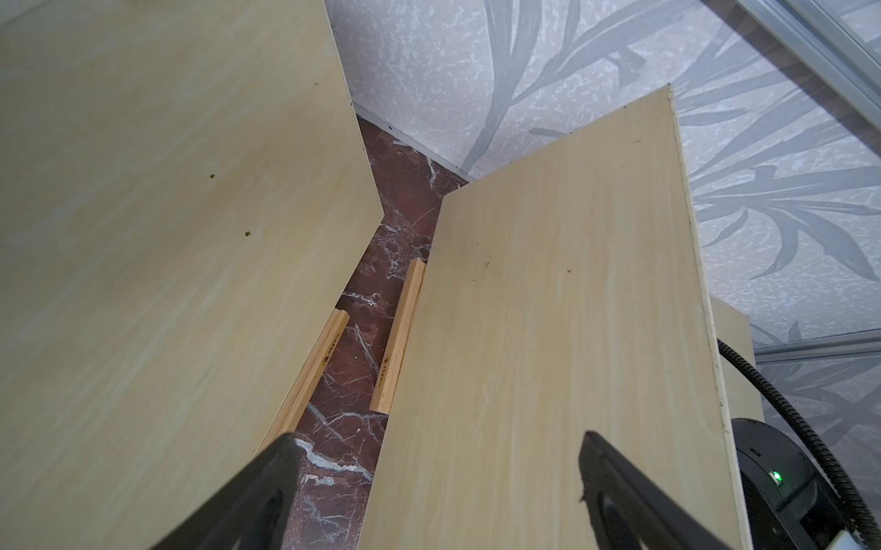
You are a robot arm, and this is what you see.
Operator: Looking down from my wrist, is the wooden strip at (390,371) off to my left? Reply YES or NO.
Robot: YES.
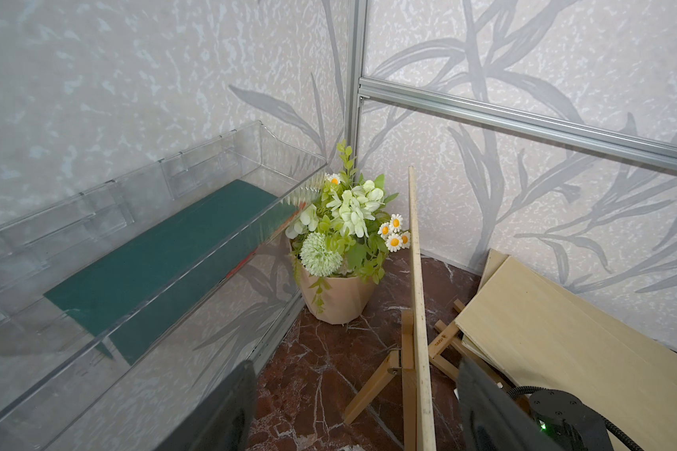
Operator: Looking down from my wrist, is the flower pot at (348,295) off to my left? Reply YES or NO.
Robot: YES.
